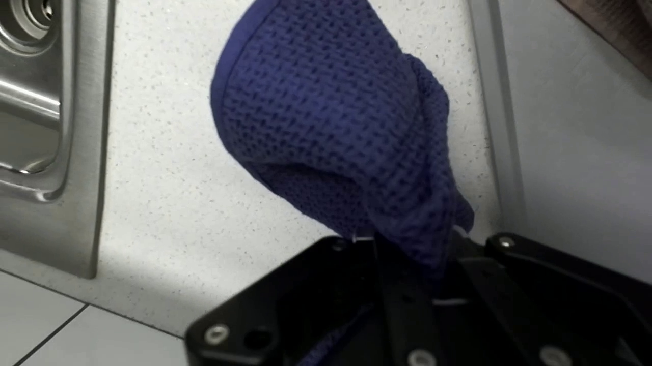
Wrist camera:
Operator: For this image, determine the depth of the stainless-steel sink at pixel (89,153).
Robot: 343 mm
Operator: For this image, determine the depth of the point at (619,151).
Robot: 263 mm
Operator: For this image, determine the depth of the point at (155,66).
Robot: 303 mm
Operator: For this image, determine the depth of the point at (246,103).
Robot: 117 mm
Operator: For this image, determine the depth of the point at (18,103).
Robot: 457 mm
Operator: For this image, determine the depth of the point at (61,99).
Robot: 332 mm
